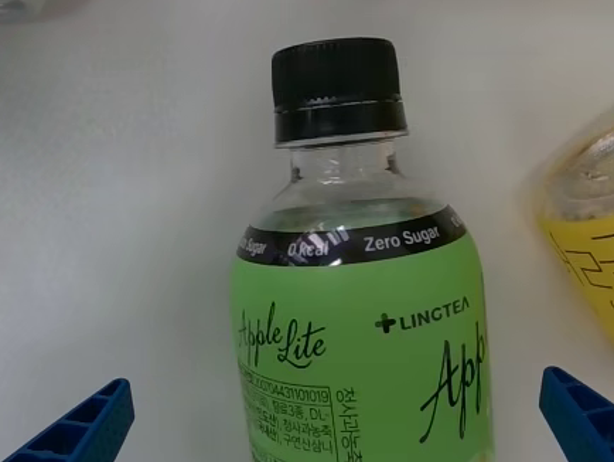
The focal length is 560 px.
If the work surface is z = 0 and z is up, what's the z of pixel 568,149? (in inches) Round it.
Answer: Around 0 inches.
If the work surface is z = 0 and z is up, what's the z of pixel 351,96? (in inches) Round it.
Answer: Around 2 inches.
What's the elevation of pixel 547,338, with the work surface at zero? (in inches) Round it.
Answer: Around 0 inches.
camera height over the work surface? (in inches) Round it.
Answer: Around 7 inches.
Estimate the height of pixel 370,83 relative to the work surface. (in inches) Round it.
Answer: Around 2 inches.
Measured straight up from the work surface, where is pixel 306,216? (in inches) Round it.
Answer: Around 2 inches.
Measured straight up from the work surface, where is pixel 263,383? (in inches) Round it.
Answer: Around 2 inches.
